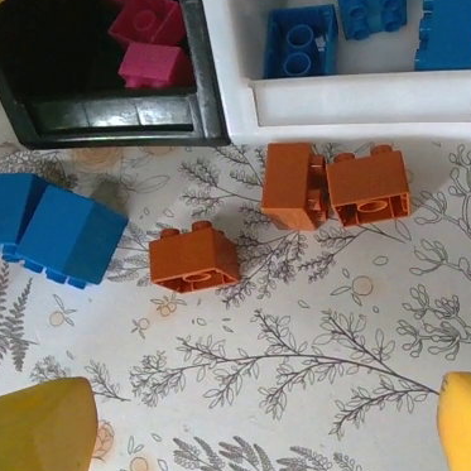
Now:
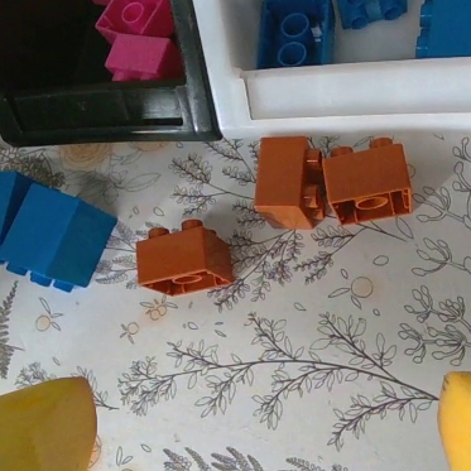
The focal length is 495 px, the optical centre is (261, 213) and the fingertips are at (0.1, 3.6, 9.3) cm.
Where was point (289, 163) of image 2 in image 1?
[294, 168]
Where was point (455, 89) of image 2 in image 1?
[451, 99]
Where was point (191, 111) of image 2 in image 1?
[201, 118]
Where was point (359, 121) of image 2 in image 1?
[360, 129]
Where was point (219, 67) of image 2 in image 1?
[229, 77]
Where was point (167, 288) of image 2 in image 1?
[177, 286]
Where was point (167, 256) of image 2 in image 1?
[178, 256]
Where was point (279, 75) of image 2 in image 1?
[286, 84]
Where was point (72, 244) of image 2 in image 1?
[86, 243]
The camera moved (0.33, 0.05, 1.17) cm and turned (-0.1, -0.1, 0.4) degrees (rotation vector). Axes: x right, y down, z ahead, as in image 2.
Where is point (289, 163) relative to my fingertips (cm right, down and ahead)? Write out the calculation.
Match in image 1: (294, 168)
Lens distortion: small
With the camera's turn undone = (294, 168) rotated by (0.1, 0.1, -0.4) degrees = (295, 167)
Shift in x = 295 − 289 = 6 px, too small to triangulate
Depth ≈ 20.0 cm
Right of the camera = (x − centre x) × depth / focal length = (289 − 261) × 20.0 / 495 = 1.1 cm
Down from the camera = (y − centre y) × depth / focal length = (163 − 213) × 20.0 / 495 = -2.0 cm
Offset = (right, down, depth) − fingertips = (1.1, -2.0, 20.0) − (0.1, 3.6, 9.3) = (1.0, -5.6, 10.7) cm
Between the fingers? no
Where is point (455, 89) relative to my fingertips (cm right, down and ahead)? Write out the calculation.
Match in image 1: (451, 99)
Lens distortion: small
With the camera's turn undone = (451, 99) rotated by (0.1, 0.1, -0.4) degrees = (451, 97)
Shift in y = 97 − 89 = 8 px, too small to triangulate
Depth ≈ 18.1 cm
Right of the camera = (x − centre x) × depth / focal length = (455 − 261) × 18.1 / 495 = 7.1 cm
Down from the camera = (y − centre y) × depth / focal length = (89 − 213) × 18.1 / 495 = -4.5 cm
Offset = (right, down, depth) − fingertips = (7.1, -4.5, 18.1) − (0.1, 3.6, 9.3) = (7.0, -8.1, 8.8) cm
Between the fingers? no
